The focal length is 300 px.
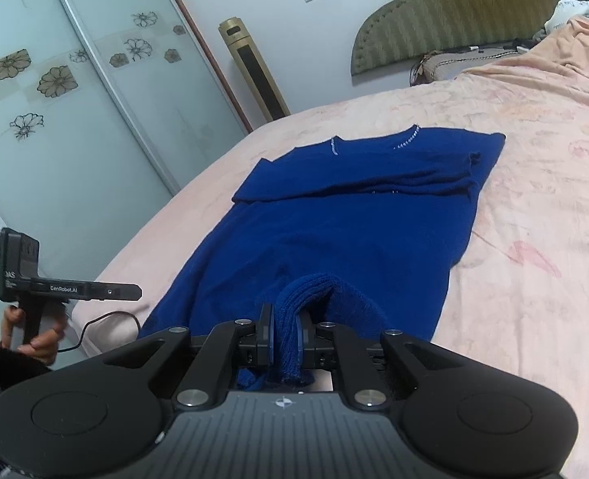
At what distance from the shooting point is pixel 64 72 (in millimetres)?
777

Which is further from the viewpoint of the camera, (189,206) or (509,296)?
(189,206)

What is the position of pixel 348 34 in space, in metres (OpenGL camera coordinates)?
(0.293, 1.084, -1.315)

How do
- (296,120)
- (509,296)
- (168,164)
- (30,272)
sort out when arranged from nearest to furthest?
(509,296), (30,272), (296,120), (168,164)

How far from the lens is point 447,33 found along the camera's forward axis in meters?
1.12

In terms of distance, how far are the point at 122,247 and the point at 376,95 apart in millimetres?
1024

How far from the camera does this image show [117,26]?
967 mm

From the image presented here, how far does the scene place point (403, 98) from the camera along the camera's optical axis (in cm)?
67.5

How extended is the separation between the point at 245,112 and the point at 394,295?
1816 mm

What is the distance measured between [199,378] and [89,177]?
1.14 meters

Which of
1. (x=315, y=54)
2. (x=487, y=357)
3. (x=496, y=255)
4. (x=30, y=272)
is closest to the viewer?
(x=487, y=357)

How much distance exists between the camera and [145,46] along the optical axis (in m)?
1.14

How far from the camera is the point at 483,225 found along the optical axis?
0.851ft

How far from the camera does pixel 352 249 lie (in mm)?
304

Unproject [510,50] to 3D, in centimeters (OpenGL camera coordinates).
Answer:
(97.8, 84.2, -88.4)

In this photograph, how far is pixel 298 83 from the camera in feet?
5.16

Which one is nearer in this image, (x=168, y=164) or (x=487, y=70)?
(x=487, y=70)

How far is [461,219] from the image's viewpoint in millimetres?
274

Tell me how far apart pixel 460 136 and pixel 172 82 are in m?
1.41

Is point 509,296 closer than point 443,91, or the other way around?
point 509,296

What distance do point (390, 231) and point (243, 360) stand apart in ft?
0.82

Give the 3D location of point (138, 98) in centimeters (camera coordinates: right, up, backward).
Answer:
(-68.8, 62.9, -110.2)

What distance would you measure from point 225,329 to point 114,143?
1.22m
